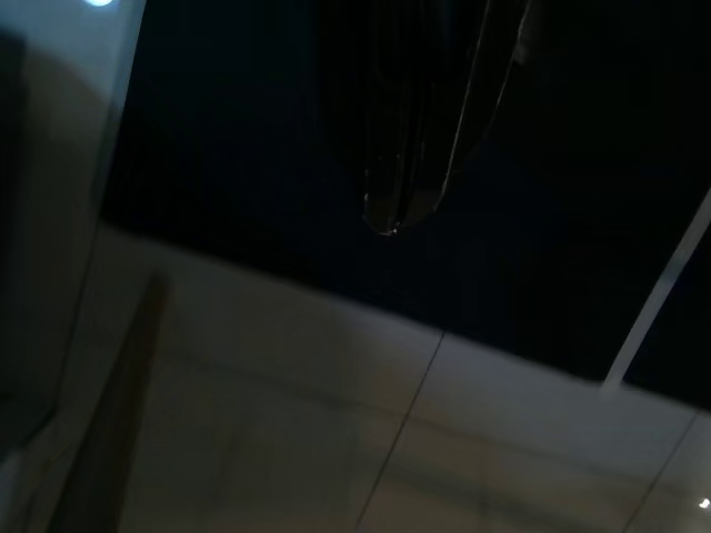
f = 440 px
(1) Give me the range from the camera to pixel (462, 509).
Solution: Roughly 0.911 metres from the viewpoint.
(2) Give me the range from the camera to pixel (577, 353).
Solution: Roughly 0.830 metres from the viewpoint.
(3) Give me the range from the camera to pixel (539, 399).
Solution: Roughly 0.851 metres from the viewpoint.
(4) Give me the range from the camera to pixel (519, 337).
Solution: Roughly 0.810 metres from the viewpoint.
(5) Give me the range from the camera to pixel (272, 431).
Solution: Roughly 0.825 metres from the viewpoint.
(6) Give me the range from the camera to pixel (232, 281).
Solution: Roughly 0.747 metres from the viewpoint.
